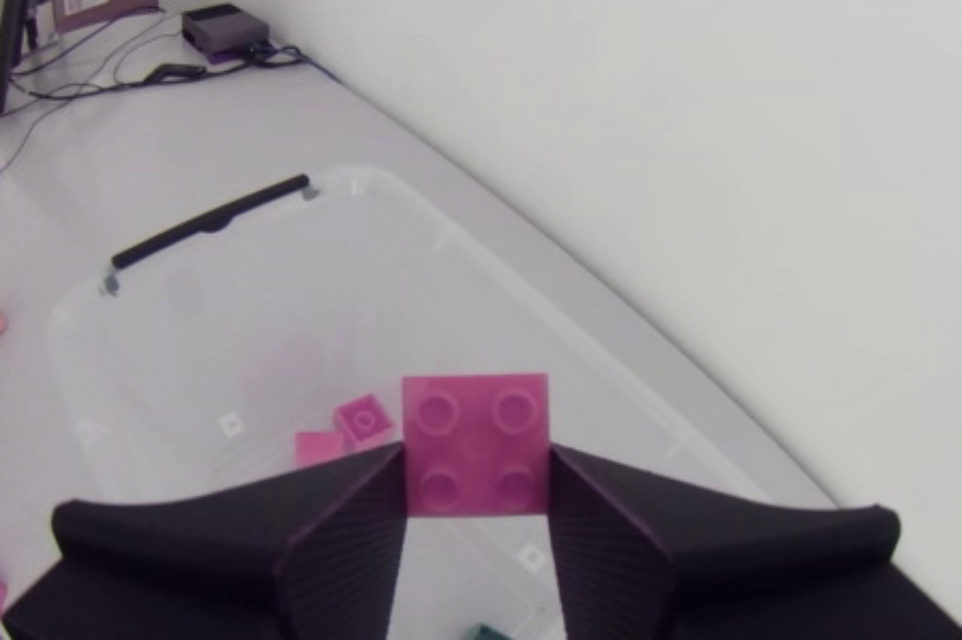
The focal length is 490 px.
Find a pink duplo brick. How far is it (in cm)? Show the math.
Location: (476, 418)
Endpoints: (406, 445), (549, 445)
Size in pixels = 549 - 406 = 143 px
Real size ≈ 2.9 cm
Depth = focal length * real size / size in pixels = 490 * 2.9 / 143 = 9.9 cm
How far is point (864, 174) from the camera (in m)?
0.28
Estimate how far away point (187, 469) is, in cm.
28.0
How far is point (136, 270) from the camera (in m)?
0.17
